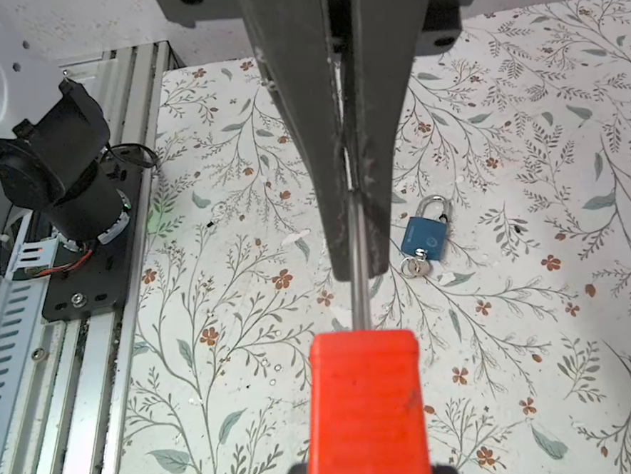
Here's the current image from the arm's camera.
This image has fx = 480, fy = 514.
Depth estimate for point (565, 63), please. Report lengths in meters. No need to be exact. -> 0.57 meters
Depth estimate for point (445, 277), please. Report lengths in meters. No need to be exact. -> 0.43 meters
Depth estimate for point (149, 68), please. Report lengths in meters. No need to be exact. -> 0.69 meters
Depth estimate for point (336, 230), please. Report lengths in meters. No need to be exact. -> 0.13 meters
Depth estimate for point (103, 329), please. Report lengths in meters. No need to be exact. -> 0.46 meters
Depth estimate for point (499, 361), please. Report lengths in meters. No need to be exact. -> 0.38 meters
